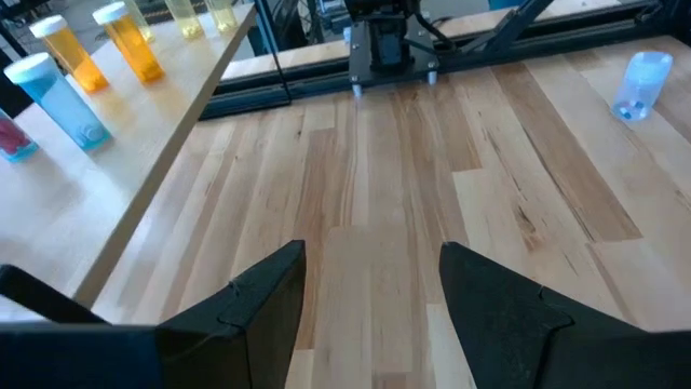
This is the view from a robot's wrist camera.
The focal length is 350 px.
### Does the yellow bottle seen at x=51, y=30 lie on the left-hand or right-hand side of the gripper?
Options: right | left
left

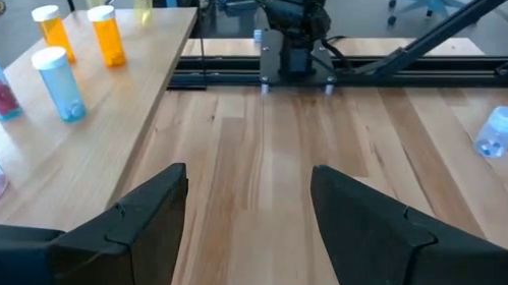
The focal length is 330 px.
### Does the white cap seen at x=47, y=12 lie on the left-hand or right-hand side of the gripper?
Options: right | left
left

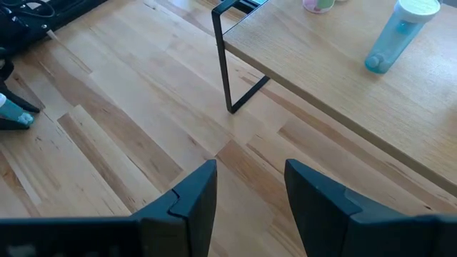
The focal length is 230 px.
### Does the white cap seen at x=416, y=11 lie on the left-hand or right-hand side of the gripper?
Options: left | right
right

